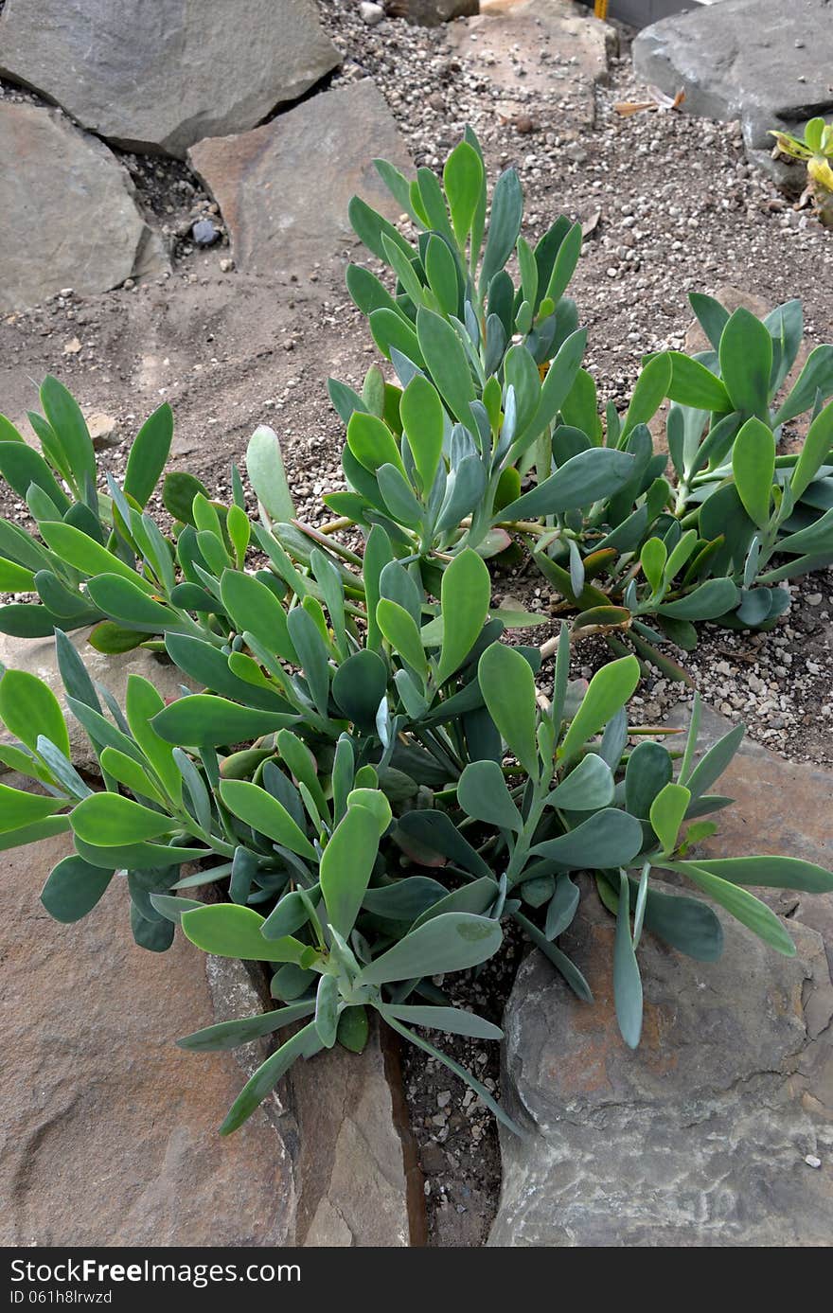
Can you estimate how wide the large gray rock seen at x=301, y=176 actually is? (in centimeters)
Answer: My estimate is 17.9 centimeters.
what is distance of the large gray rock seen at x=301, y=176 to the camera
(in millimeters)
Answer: The depth is 1475 millimeters.
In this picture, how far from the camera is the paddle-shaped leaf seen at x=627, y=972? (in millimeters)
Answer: 761 millimeters, roughly.
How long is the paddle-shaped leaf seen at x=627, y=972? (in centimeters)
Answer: Around 8.2 centimeters long.
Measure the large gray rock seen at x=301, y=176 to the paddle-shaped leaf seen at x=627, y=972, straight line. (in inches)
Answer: Around 37.2 inches.
